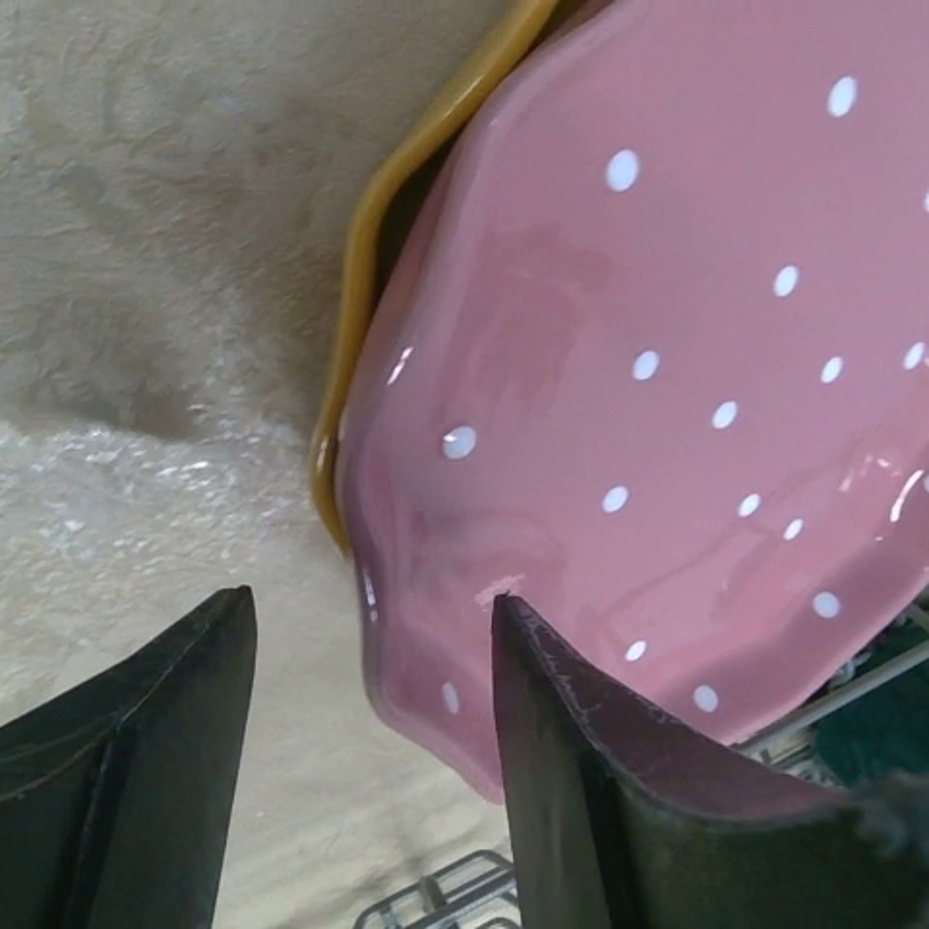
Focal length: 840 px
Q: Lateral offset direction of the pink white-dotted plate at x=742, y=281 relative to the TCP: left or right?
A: right
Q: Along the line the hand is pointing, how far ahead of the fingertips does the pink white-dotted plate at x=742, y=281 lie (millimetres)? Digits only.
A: 60
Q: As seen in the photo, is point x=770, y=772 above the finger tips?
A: no
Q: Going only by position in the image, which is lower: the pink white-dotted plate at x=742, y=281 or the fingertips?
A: the fingertips
